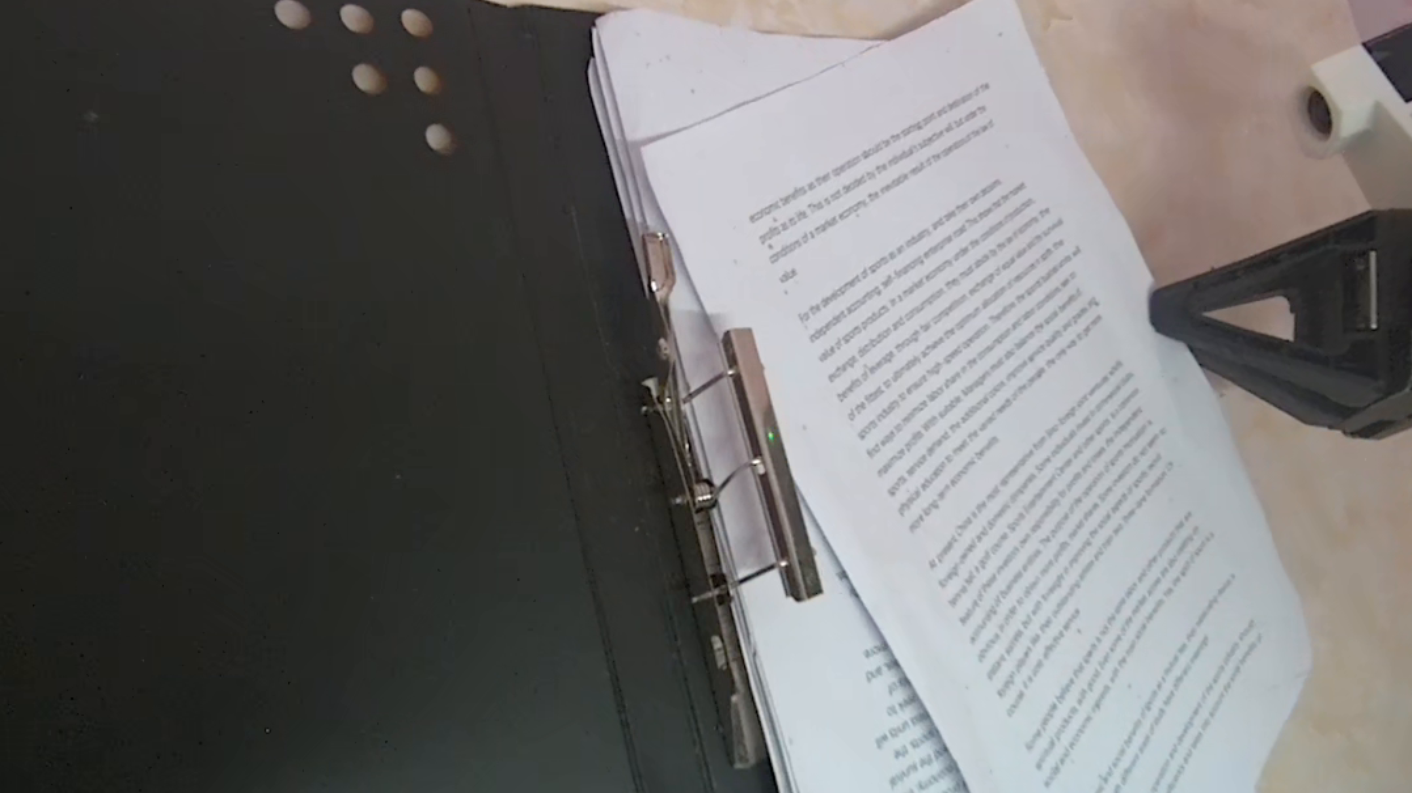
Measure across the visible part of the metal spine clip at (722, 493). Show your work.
True size ≈ 3.2 cm
Endpoints: (673, 505), (793, 478)
Size in the image = √((793 - 673)² + (505 - 478)²) = 123 px
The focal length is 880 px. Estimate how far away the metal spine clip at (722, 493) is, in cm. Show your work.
Distance from the camera = focal length × true size / size in the image = 880 × 3.2 / 123 = 22.9 cm
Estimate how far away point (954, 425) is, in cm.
29.9
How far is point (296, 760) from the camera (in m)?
0.18
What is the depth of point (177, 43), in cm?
19.4
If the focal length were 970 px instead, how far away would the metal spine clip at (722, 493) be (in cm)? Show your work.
Distance from the camera = focal length × true size / size in the image = 970 × 3.2 / 123 = 25.2 cm
